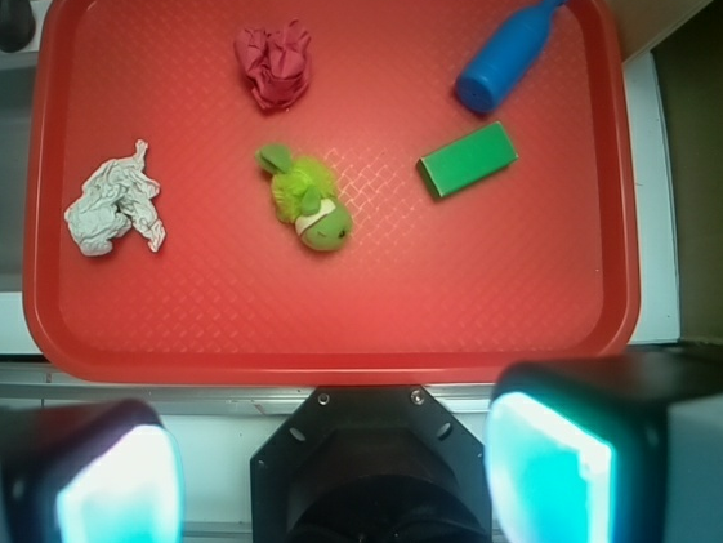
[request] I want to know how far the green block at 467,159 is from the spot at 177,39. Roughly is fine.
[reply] Roughly 22 centimeters
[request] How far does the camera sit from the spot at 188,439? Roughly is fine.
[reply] Roughly 27 centimeters
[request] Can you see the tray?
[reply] Yes
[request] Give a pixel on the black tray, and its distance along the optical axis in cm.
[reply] Not in view
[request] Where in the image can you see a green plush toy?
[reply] 306,199
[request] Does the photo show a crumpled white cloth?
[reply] Yes
